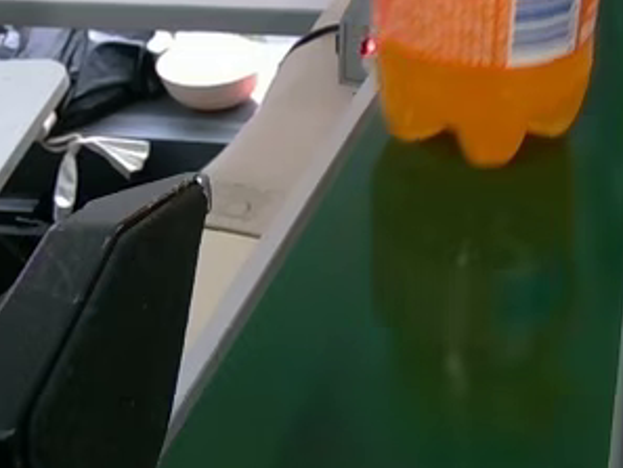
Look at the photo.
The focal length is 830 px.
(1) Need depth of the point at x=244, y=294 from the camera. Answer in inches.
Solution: The depth is 7.3in.
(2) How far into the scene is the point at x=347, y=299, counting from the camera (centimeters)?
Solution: About 18.2cm.
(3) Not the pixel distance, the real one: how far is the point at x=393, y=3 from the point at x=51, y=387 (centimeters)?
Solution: They're about 15.3cm apart.
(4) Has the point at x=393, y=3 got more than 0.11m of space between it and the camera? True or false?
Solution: True
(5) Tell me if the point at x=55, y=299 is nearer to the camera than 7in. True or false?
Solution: True
